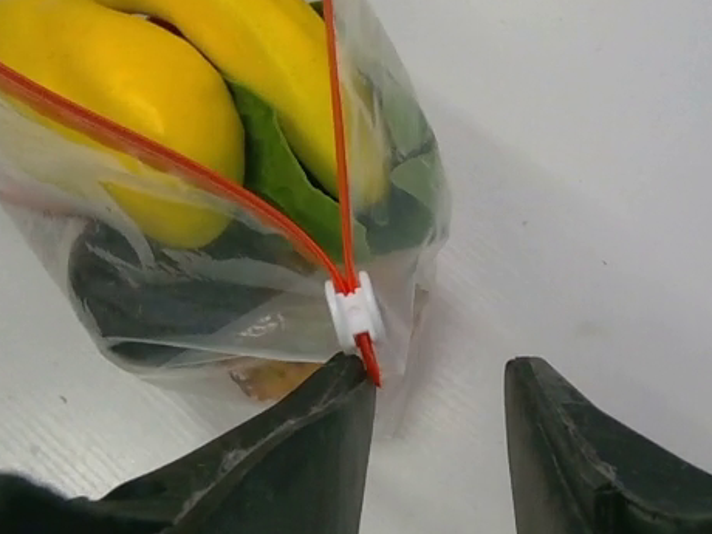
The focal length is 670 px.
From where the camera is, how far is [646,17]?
1.385 feet

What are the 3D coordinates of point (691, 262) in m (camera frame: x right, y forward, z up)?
(0.196, 0.367, 0.003)

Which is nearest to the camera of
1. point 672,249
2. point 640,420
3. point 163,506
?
point 163,506

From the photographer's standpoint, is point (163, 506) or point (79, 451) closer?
point (163, 506)

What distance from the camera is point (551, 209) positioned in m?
0.385

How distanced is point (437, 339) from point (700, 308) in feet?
0.499

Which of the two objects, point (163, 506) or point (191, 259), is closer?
point (163, 506)

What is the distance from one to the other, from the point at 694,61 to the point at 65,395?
0.424 meters

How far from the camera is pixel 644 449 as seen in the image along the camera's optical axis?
0.086m

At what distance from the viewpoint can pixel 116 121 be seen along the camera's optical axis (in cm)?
19.1

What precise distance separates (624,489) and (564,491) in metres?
0.023

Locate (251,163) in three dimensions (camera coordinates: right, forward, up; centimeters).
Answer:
(-3.0, 20.8, 3.1)

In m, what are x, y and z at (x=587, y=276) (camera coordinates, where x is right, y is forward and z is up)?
(0.133, 0.370, -0.005)

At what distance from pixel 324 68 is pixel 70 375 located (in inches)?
10.06

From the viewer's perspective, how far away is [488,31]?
1.402 ft

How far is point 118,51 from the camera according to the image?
20.1 centimetres

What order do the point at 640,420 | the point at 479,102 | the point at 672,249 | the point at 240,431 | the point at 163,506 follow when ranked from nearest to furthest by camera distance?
the point at 163,506 < the point at 240,431 < the point at 640,420 < the point at 672,249 < the point at 479,102

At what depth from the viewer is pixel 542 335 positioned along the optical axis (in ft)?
1.185

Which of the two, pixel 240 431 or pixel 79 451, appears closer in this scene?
pixel 240 431

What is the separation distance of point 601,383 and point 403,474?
11.8cm

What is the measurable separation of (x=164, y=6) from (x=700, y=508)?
0.205 meters

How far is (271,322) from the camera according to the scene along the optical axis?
7.90 inches

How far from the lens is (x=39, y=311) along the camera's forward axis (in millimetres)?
391
